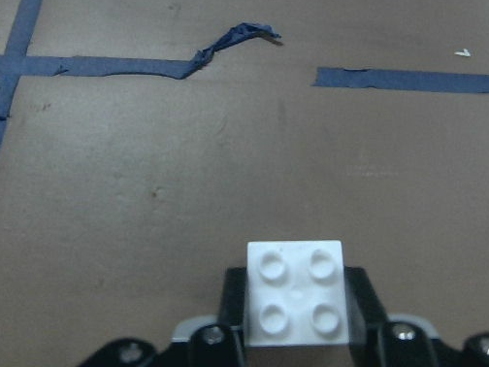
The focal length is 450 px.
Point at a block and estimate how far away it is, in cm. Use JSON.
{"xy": [295, 277], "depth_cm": 14.6}
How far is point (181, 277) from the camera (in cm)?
16.6
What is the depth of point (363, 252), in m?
0.171
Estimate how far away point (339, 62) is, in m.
0.205
